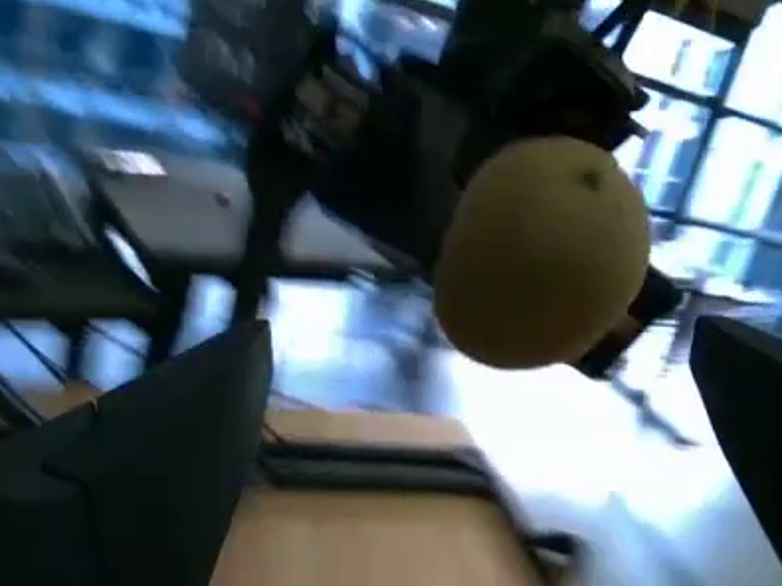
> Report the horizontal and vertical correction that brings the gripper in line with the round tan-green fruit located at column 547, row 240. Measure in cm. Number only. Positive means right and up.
[+1.5, +0.3]
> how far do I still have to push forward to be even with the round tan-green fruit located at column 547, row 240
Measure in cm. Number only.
3.8
